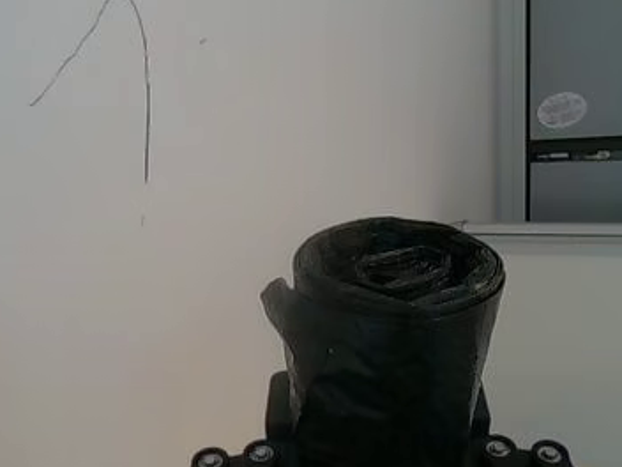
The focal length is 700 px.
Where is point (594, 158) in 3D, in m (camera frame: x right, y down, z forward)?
(0.439, -0.116, 1.066)

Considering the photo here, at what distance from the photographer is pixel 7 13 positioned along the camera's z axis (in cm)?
31.1

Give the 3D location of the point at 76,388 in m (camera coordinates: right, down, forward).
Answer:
(-0.122, 0.081, 0.363)

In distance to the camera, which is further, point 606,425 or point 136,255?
point 606,425

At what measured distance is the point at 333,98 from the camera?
1.921ft

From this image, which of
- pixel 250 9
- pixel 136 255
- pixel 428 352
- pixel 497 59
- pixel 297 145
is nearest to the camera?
pixel 428 352

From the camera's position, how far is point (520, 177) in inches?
43.82

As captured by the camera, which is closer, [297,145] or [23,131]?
[23,131]

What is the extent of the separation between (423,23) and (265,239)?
1.226ft

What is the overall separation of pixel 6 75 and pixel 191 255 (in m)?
0.16

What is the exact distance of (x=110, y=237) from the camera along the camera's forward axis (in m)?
0.37

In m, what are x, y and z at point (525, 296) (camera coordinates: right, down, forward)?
(0.265, 0.077, 0.840)

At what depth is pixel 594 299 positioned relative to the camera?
31.41 inches

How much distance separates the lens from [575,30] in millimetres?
1065

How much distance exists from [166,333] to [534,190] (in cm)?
83.6

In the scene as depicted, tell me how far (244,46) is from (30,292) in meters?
0.22

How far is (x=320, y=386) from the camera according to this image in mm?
151

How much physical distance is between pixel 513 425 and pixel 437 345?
2.539 ft

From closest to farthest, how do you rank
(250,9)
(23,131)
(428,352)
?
(428,352)
(23,131)
(250,9)

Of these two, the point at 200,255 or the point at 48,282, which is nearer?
the point at 48,282

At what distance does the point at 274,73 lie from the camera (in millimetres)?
501

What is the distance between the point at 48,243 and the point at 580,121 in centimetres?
92.6

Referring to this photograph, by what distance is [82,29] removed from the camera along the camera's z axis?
13.65 inches
